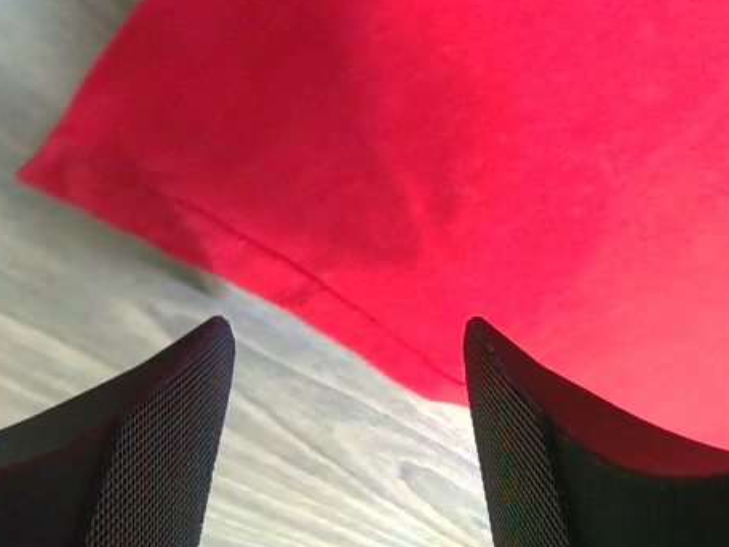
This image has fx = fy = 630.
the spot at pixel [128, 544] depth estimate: 9 centimeters
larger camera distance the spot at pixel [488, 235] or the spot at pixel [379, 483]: The spot at pixel [379, 483]
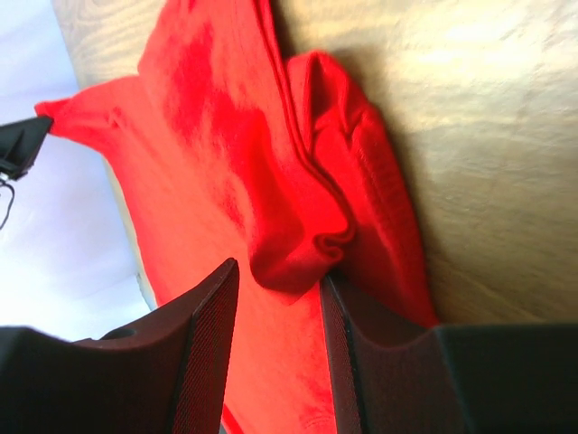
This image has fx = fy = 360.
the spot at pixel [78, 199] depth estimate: 77 centimeters
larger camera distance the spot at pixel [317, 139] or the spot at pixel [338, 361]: The spot at pixel [317, 139]
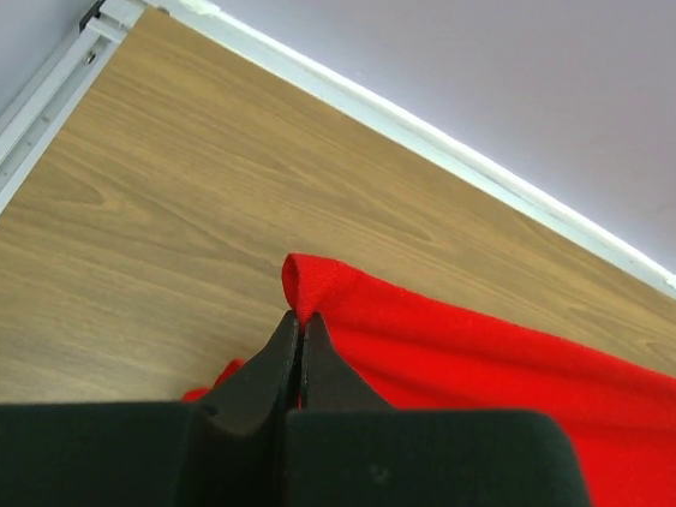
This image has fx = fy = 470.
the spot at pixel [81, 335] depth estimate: 25 centimeters
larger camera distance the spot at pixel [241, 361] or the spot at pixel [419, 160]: The spot at pixel [419, 160]
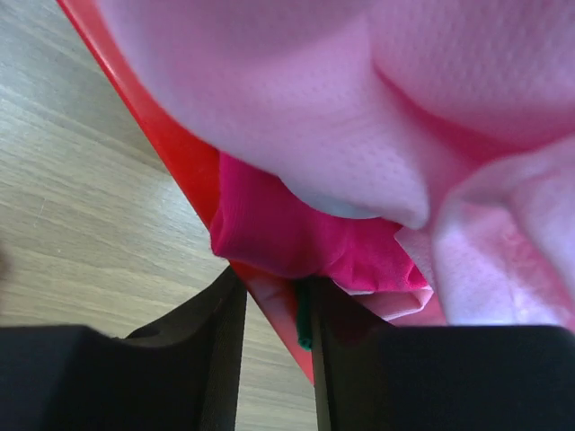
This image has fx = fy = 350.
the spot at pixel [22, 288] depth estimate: 18 centimeters
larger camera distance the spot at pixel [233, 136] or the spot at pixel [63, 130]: The spot at pixel [63, 130]
